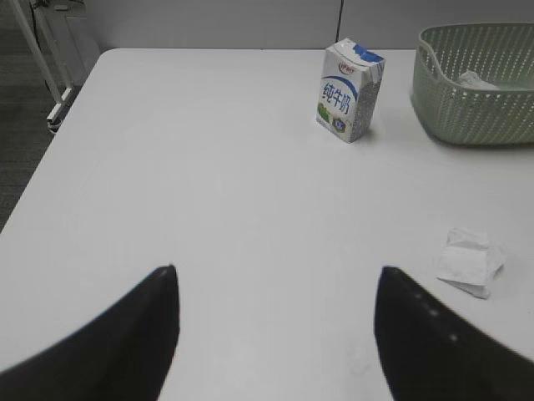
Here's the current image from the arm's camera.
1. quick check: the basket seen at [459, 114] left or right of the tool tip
right
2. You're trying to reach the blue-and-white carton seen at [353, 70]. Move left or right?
right
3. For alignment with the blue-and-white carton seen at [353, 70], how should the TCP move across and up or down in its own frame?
8.9cm to the right and 3.5cm up
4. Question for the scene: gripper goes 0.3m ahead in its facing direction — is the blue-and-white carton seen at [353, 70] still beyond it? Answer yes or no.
yes
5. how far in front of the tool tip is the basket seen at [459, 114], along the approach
37.1cm
